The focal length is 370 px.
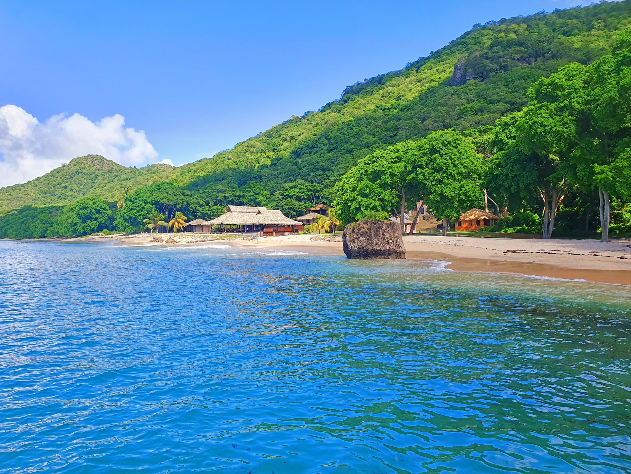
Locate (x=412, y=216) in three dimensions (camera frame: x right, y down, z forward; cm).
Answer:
(2006, -427, 7656)

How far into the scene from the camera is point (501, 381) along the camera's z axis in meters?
6.79

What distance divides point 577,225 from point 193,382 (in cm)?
4039

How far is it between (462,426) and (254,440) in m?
2.89

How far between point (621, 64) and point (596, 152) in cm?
578

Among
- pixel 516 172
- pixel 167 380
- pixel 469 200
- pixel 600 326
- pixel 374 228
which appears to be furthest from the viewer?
pixel 469 200

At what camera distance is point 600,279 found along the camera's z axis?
17.2 m

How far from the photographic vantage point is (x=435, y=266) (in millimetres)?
24484

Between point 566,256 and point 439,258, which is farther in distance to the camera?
point 439,258

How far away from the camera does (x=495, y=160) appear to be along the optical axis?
40.0m

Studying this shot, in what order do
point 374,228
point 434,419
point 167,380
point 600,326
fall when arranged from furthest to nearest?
1. point 374,228
2. point 600,326
3. point 167,380
4. point 434,419

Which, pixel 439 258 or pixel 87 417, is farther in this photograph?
pixel 439 258

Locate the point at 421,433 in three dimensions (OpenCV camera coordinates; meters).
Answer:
(1.44, 2.67, 5.04)

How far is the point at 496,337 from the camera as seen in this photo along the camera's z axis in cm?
941

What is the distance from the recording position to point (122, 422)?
5586mm

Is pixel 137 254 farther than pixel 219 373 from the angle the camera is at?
Yes

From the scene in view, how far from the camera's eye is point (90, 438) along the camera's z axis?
5.16m

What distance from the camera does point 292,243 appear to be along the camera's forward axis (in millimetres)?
55719

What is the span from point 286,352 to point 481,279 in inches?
527

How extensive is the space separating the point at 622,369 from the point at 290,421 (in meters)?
6.43

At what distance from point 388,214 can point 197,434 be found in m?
48.6

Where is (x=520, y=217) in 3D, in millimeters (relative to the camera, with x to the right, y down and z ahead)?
(23949, -2282, 43375)

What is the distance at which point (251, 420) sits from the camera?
554 cm
